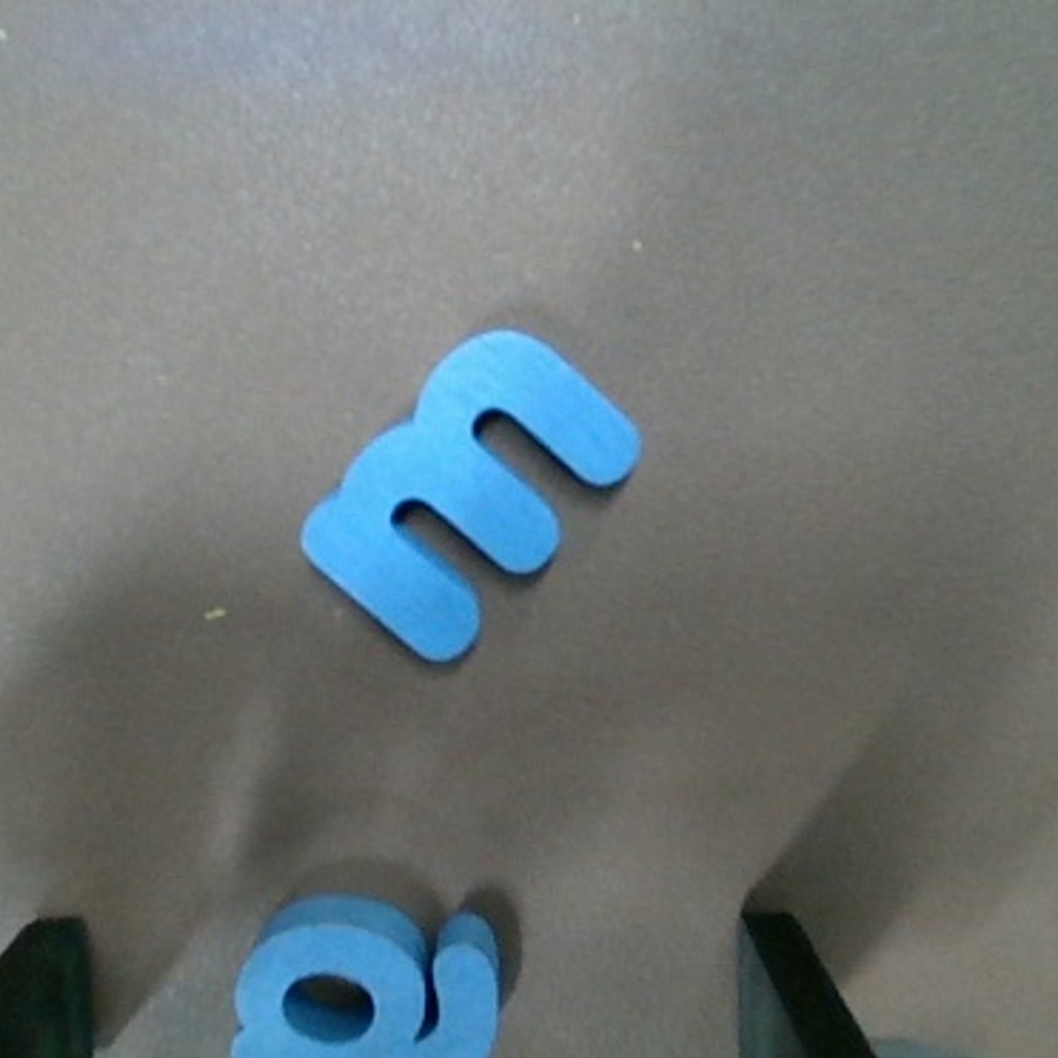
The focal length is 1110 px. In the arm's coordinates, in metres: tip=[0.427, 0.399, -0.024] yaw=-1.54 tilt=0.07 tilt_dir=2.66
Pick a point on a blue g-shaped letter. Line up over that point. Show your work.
Blue g-shaped letter: pixel (372, 996)
Going straight down, the gripper lands at: (415, 930)
Gap right in the picture ≈ -0.004 m
Gap up in the picture ≈ 0.000 m
Picture right, in the arm's axes = (cos(yaw), sin(yaw)) = (cos(-1.54), sin(-1.54)) = (0.031, -1.000)
Picture up, in the arm's axes = (-sin(yaw), cos(yaw)) = (1.000, 0.031)
Move = gap right × picture right + gap up × picture up = -0.004 × (0.031, -1.000) + 0.000 × (1.000, 0.031) = (0.000, 0.004) m
Goal = tip + move = (0.427, 0.399) + (0.000, 0.004) = (0.427, 0.403) m
Length of the move = √(0.000² + 0.004²) = 0.004 m
Lined up to begin with (within 0.02 m)? 0.004 < 0.02, so yes
